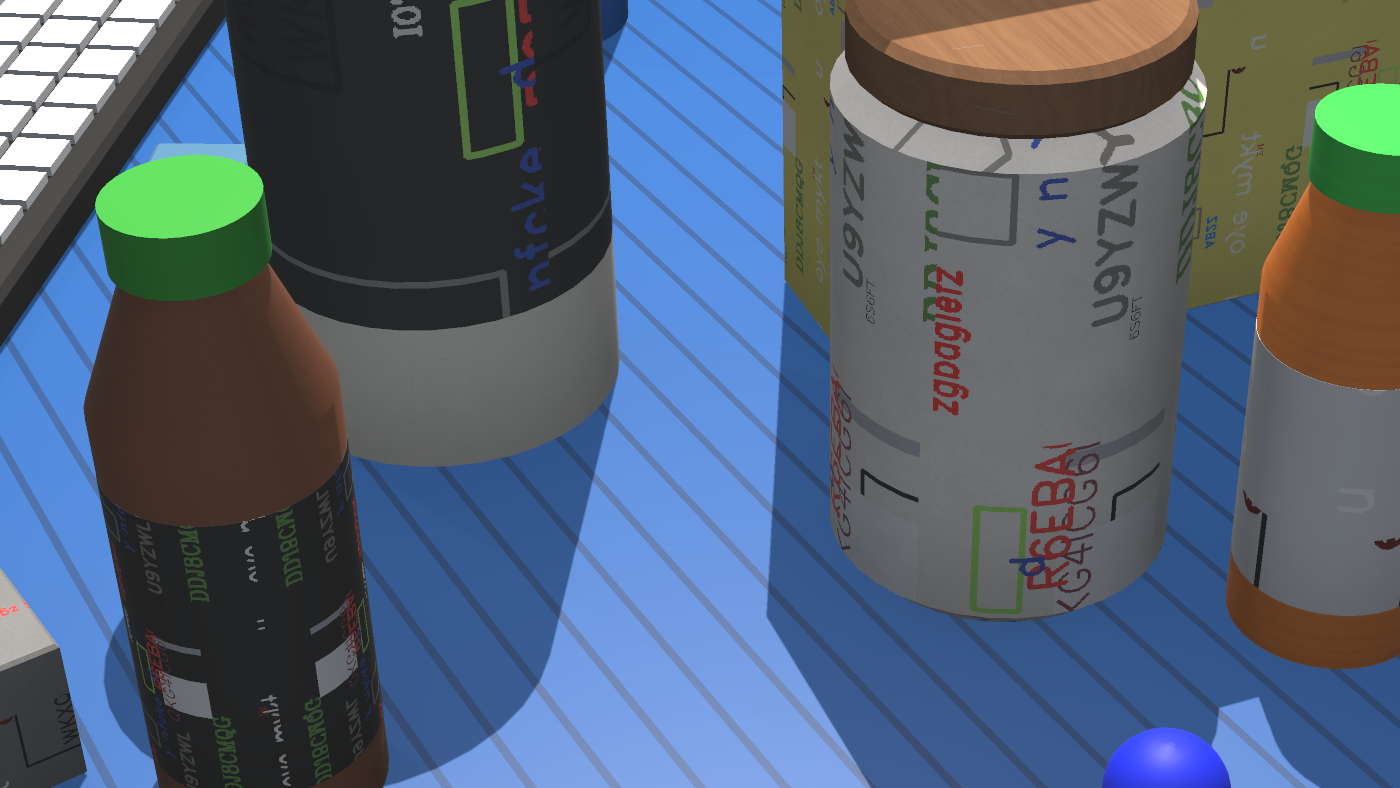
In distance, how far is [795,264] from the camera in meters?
0.681

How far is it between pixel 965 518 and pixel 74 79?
1.151 feet

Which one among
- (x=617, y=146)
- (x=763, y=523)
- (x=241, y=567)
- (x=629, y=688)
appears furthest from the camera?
(x=617, y=146)

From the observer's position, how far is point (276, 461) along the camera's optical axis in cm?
46.8

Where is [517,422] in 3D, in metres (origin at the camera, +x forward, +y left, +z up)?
(0.625, 0.045, -0.007)

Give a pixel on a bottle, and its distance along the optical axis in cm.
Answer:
(229, 494), 46.7 cm

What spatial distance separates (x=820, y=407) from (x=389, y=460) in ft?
0.357

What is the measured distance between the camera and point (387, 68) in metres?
0.565

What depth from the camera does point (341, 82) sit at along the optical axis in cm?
56.9

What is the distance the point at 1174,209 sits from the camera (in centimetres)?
52.1

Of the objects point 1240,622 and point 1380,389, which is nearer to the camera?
point 1380,389

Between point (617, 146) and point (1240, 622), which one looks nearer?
point (1240, 622)

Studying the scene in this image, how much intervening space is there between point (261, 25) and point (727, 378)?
15.6 centimetres

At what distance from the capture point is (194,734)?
1.646 ft

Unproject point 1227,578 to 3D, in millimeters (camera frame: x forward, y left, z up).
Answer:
(575, -119, -42)

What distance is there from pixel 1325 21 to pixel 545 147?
7.96 inches

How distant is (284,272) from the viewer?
61.4 centimetres

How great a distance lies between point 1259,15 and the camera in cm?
63.1
